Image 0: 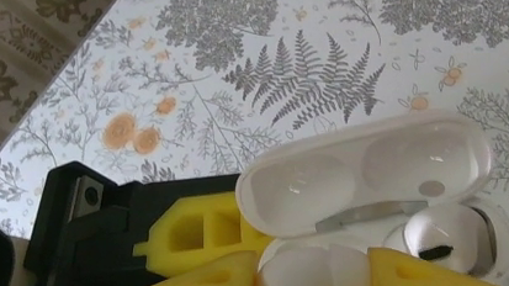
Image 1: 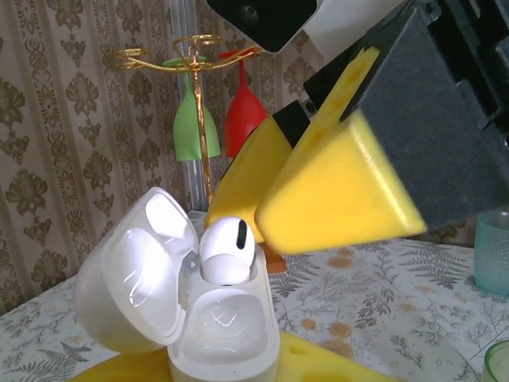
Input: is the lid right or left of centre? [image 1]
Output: left
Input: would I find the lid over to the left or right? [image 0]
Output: right
